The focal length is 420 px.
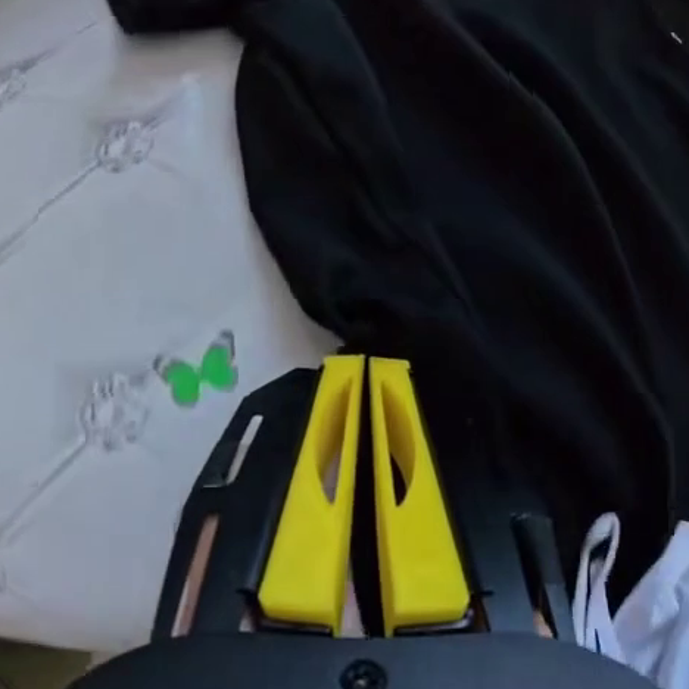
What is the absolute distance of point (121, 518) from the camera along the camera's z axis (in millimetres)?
189

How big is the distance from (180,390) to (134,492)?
0.193 ft

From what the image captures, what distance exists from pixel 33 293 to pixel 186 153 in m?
0.123

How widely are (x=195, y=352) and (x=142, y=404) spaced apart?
0.128 ft

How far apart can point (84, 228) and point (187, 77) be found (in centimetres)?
12.2

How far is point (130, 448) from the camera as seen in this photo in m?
0.196

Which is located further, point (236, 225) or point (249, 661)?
point (236, 225)

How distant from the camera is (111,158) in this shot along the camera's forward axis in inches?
8.83

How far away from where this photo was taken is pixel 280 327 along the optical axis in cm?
21.9

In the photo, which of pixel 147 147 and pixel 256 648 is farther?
pixel 147 147

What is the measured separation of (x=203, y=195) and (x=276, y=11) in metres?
0.143

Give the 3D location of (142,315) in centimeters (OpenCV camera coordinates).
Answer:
(-10.9, -1.6, 21.0)

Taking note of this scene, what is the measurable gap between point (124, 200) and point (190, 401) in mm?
126

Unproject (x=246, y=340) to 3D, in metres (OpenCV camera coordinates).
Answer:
(-0.051, -0.002, 0.215)

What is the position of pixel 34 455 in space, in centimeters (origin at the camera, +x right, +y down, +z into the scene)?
(-17.2, 5.9, 18.9)

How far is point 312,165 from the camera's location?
0.737 feet

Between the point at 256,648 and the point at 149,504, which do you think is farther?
the point at 149,504

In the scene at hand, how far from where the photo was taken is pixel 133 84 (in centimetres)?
23.3

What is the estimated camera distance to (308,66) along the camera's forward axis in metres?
0.221

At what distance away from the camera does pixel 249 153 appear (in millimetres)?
230

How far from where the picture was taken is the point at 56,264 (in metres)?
0.211
